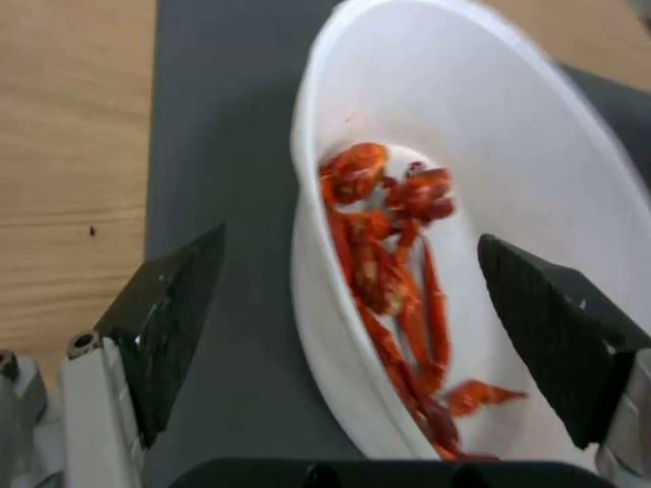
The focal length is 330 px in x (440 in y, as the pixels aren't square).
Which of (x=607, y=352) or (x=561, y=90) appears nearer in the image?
(x=607, y=352)

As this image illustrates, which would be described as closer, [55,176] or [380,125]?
[55,176]

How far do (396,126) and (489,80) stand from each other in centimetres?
6.7

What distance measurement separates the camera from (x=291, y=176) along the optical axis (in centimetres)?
23.9

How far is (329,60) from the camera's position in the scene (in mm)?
167

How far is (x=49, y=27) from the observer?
0.213 m

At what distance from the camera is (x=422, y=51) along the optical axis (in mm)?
217

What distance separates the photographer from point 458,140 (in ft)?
0.814

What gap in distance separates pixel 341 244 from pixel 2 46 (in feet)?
0.734

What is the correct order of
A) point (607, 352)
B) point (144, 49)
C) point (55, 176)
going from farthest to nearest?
point (144, 49) > point (55, 176) > point (607, 352)

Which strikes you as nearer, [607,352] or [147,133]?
[607,352]

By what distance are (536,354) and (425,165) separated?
0.175m

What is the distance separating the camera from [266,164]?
23.5 centimetres

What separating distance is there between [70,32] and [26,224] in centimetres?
11.0

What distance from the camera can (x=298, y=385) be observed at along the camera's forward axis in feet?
0.626

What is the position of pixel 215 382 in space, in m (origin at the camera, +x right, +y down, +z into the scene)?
(-0.059, 0.056, 0.175)

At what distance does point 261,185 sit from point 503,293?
164 mm

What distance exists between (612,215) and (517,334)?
17.5 centimetres

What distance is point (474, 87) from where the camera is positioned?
23.1cm

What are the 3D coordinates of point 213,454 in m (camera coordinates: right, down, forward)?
(-0.057, 0.079, 0.164)

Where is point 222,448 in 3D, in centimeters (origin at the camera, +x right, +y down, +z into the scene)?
(-5.3, 7.8, 16.6)

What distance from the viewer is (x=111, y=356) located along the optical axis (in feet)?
0.235

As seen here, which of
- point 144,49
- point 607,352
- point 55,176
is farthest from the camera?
point 144,49
